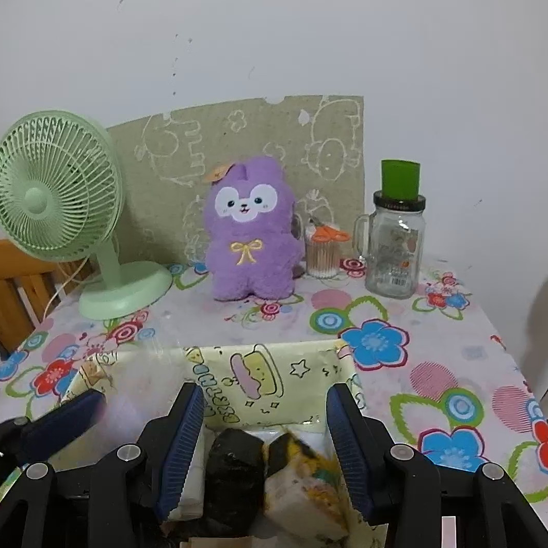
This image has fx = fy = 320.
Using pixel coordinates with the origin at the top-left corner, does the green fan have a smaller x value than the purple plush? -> Yes.
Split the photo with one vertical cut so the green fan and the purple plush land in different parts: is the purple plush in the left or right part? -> Right.
